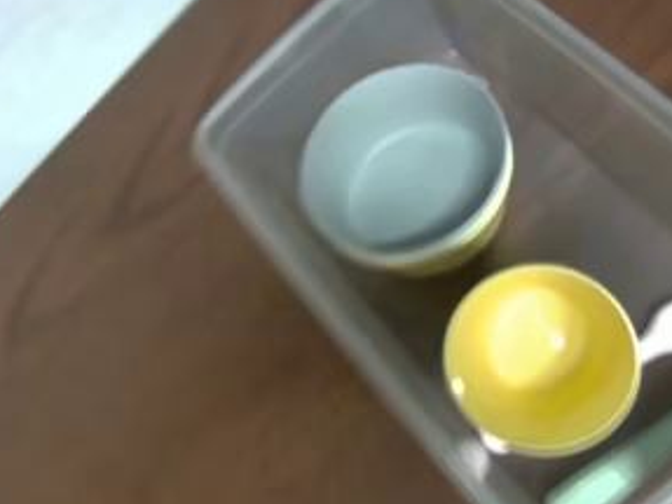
Which would turn out longer in real life, the container @ (645,207) or the yellow bowl @ (539,343)?
Answer:
The container
If the yellow bowl @ (539,343) is your reference, is the container @ (645,207) up or down in this image?
Answer:
Up
Which side of the image would the yellow bowl @ (539,343) move toward on its way to the container @ (645,207), the left or the right?
Answer:
Right
